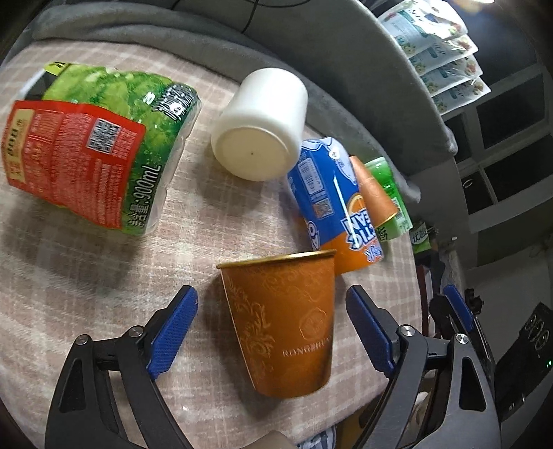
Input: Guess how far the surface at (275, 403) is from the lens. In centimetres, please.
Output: 12.9
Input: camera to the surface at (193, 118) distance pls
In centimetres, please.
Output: 7.8
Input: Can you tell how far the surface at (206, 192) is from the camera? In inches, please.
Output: 6.2
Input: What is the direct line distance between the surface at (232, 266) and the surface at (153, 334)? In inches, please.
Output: 2.0
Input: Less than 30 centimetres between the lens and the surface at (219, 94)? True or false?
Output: True
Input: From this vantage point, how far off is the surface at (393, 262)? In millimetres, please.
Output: 327
